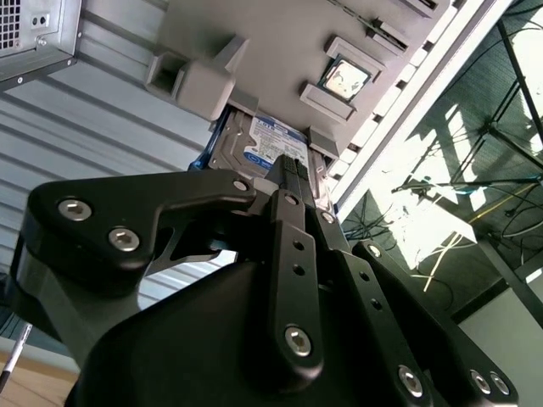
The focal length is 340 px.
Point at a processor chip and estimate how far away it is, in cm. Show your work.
Position in the image: (345, 80)
Edge pixels: (330, 70), (360, 89)
Apparent size = sqrt((360 - 330)^2 + (89 - 70)^2) = 36 px
Actual size ≈ 3.5 cm
Depth = focal length * actual size / apparent size = 340 * 3.5 / 36 = 33.1 cm
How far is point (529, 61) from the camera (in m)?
1.089
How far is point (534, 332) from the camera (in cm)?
140.0
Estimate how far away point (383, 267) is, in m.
0.110
